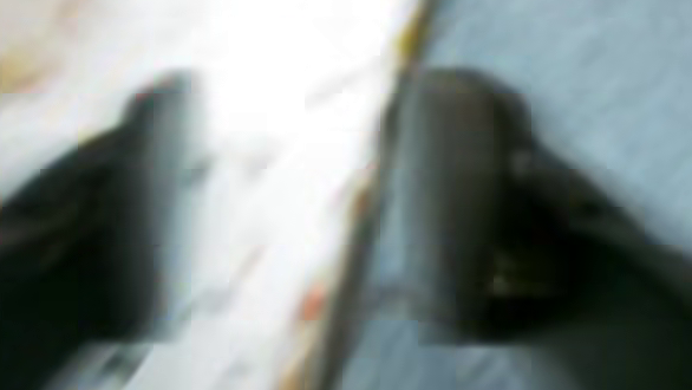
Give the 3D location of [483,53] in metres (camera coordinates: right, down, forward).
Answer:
(0.041, -0.042, 0.192)

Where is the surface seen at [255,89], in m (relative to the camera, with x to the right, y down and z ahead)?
(-0.024, -0.028, 0.165)

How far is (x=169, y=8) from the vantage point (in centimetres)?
15.5

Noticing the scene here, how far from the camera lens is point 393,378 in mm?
185

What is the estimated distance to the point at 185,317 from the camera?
163 mm

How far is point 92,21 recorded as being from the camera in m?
0.148

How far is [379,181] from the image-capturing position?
0.182 metres

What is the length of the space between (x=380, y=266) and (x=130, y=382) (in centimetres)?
7.2

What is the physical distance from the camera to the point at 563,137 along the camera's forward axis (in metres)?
0.206

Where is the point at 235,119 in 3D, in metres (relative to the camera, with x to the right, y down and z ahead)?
(-0.029, -0.020, 0.164)

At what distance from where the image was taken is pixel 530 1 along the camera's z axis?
0.198m

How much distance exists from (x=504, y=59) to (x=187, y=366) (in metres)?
0.126

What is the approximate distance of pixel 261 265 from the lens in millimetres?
170

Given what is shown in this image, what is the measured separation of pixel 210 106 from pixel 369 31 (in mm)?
50

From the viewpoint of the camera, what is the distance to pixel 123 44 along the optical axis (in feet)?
0.496
